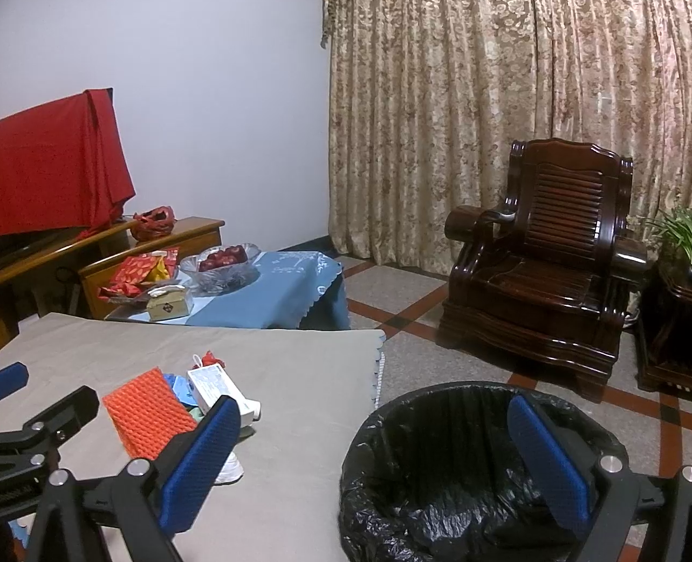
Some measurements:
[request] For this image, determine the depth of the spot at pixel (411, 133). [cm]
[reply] 216.8 cm
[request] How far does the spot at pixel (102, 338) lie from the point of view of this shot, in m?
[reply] 0.715 m
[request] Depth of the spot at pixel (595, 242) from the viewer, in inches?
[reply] 51.4 in
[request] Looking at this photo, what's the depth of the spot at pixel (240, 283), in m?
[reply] 0.981 m
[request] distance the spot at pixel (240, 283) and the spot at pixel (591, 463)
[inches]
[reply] 39.4 in
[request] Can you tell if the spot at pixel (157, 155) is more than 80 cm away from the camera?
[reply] Yep
